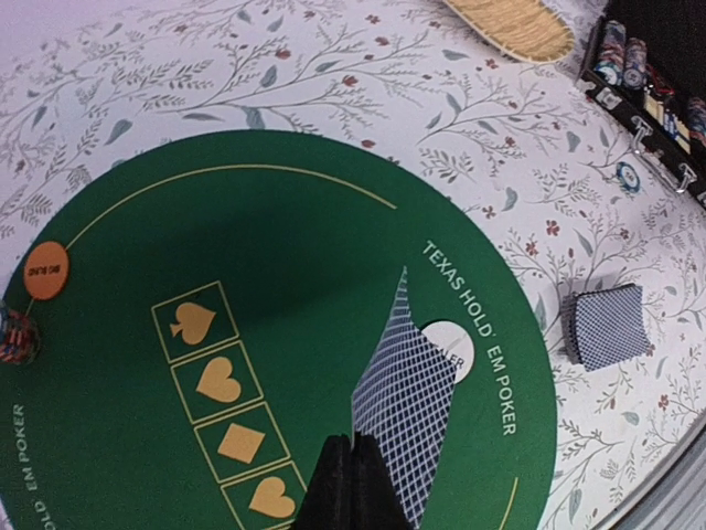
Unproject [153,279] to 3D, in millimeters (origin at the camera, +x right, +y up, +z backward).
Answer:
(-144, -15, -251)

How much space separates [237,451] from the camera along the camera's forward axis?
0.225 m

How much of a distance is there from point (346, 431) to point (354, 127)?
24.2cm

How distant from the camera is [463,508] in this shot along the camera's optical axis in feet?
0.754

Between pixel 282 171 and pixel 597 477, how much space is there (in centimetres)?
38.4

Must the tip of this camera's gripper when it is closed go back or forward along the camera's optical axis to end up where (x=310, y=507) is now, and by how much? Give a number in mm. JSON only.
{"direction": "back", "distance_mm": 33}

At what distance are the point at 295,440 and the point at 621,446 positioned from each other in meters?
0.297

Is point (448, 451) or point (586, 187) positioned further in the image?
point (586, 187)

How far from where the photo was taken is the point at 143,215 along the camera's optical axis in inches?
10.35

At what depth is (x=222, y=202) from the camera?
0.274 metres

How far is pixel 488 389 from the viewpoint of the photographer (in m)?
0.259

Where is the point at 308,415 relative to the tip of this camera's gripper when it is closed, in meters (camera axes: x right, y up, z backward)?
(-0.028, -0.053, -0.145)

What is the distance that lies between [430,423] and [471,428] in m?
0.151

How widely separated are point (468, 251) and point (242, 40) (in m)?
0.301

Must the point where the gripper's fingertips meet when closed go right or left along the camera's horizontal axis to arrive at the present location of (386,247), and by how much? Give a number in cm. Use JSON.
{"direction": "right", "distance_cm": 2.7}

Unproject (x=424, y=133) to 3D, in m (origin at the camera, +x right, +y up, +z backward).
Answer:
(0.067, 0.114, -0.320)

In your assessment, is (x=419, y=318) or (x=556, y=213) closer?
(x=419, y=318)

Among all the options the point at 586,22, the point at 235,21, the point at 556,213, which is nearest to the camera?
the point at 556,213

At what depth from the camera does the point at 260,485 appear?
220 millimetres

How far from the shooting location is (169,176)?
27.5cm

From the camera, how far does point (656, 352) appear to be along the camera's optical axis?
29.0 cm

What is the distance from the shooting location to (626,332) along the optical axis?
0.268 meters

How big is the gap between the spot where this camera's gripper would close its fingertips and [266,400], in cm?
16.1

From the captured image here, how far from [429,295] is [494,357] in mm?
71

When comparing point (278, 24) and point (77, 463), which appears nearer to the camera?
point (77, 463)

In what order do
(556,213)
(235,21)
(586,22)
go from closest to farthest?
(556,213) → (235,21) → (586,22)

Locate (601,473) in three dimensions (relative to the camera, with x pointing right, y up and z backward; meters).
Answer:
(0.228, -0.192, -0.249)
